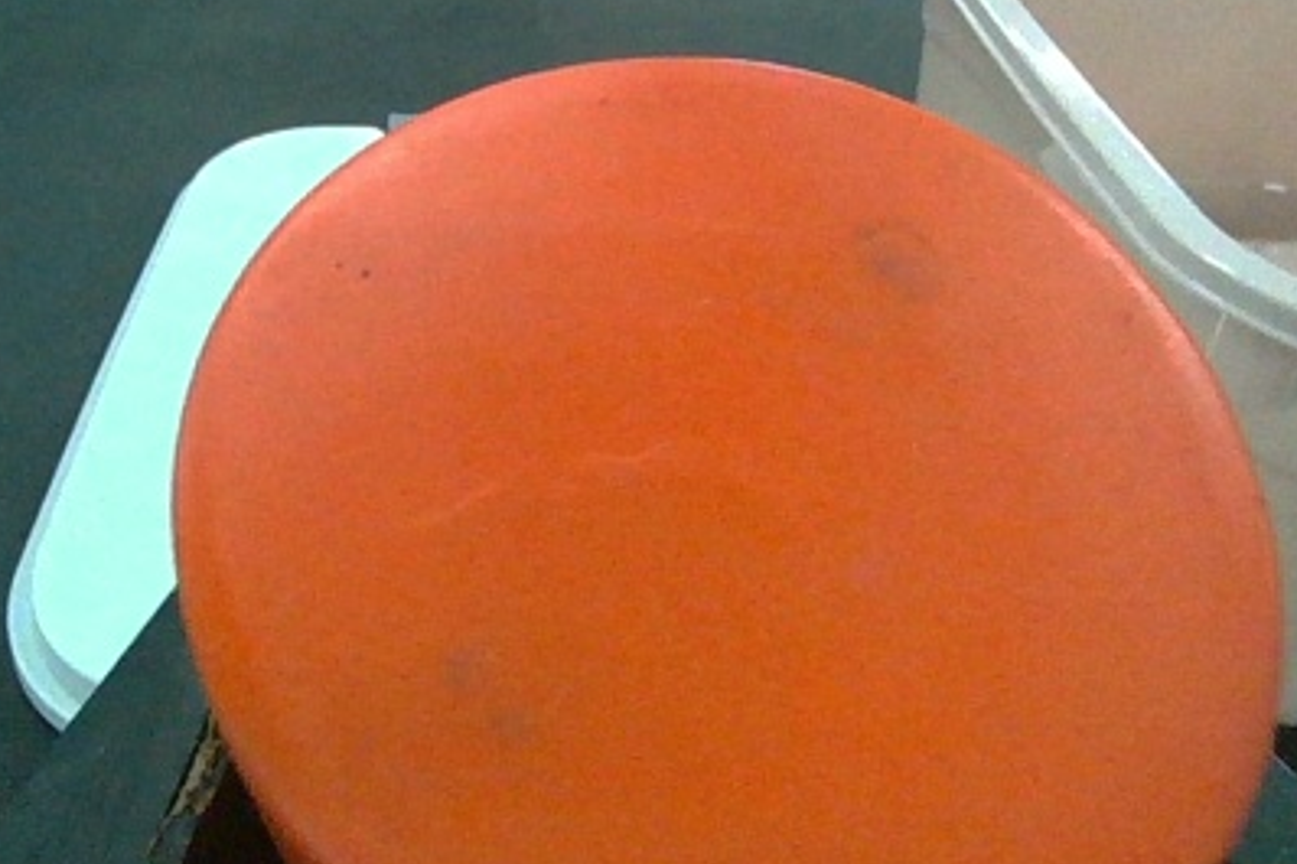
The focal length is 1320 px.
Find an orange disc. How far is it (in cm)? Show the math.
Location: (731, 523)
Edge pixels: (177, 528), (1272, 528)
Size in pixels = 1272 - 177 = 1095 px
Real size ≈ 5.3 cm
Distance from the camera = focal length × real size / size in pixels = 1320 × 5.3 / 1095 = 6.4 cm
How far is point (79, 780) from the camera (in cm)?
6.8
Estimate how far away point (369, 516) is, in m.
0.061
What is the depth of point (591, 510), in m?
0.061
